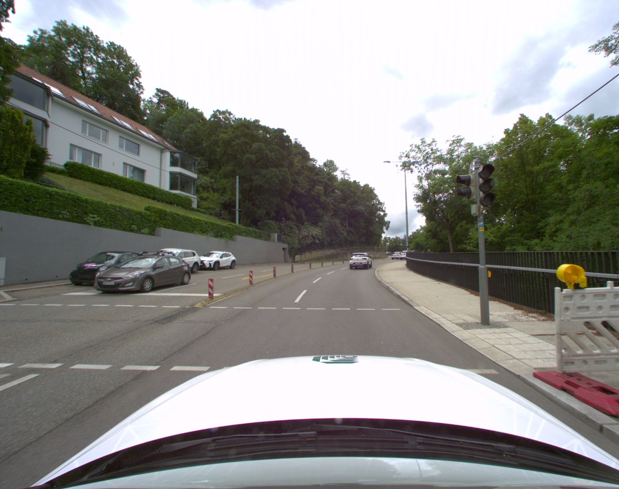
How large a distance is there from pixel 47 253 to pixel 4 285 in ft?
7.06

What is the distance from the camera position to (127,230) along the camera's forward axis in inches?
750

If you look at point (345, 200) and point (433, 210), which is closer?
point (433, 210)

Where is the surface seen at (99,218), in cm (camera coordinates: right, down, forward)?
(-1194, -146, 1685)

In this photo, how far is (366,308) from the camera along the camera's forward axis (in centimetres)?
748

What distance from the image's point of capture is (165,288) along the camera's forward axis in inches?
497

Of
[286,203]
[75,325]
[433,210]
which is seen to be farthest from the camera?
[286,203]

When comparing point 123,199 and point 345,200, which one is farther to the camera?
point 345,200

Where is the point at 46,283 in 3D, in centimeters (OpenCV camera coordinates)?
(-1141, 169, 1295)

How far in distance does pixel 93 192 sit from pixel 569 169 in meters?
32.2

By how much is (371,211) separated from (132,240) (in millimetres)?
50883

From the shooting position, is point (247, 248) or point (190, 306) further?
point (247, 248)

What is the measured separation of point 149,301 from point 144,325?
344 centimetres

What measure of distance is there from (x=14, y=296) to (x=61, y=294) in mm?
1128

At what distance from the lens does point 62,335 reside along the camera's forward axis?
5.49 metres

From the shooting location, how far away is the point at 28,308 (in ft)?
26.8

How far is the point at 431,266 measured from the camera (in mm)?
13823

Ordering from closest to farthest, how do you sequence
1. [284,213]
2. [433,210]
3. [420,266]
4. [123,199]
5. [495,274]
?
[495,274], [420,266], [433,210], [123,199], [284,213]

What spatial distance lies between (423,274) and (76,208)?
1932 centimetres

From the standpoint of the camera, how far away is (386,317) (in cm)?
642

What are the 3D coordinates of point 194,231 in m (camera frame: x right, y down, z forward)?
(-10.20, -1.16, 25.68)

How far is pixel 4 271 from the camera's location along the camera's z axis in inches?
469

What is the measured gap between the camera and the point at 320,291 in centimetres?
1115
